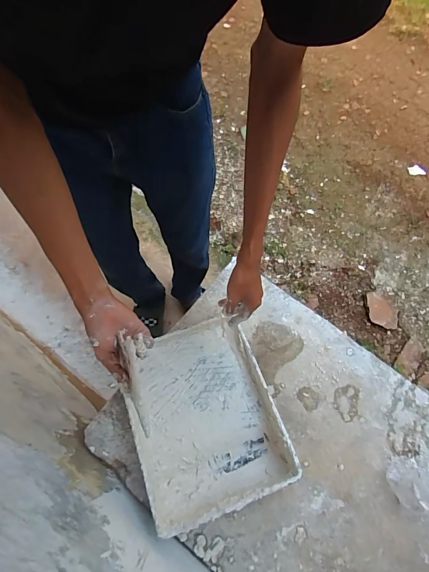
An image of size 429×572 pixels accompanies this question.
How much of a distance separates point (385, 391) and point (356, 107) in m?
1.627

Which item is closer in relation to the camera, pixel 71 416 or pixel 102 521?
pixel 102 521

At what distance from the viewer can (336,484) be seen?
0.702m

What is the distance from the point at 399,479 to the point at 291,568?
27.2cm

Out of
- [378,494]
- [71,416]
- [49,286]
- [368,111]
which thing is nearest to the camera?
[378,494]

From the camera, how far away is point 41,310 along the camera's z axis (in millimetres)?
1360

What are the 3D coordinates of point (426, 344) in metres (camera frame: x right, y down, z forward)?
(0.875, 0.240, 1.430)

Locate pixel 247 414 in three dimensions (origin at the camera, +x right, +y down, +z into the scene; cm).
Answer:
(6.9, 27.0, 72.7)

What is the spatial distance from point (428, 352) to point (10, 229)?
1.841 m

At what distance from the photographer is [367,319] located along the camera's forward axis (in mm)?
1458

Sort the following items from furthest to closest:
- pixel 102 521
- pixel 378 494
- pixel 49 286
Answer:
pixel 49 286 > pixel 378 494 > pixel 102 521

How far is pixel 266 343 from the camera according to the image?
0.802 m

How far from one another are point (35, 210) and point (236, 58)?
1.779 meters

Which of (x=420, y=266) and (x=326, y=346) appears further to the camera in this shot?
(x=420, y=266)

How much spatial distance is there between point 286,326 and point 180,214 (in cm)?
36.0

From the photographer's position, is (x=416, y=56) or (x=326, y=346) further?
(x=416, y=56)

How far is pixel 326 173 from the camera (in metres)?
1.707

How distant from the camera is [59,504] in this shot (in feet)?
1.722

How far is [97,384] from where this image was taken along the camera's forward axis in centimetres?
125.3

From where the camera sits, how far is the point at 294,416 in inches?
29.48

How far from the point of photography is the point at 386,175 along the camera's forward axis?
5.523 ft

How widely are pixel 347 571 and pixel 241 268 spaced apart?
60.8 cm

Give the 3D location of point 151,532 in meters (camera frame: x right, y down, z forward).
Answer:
(-0.117, 0.455, 0.640)
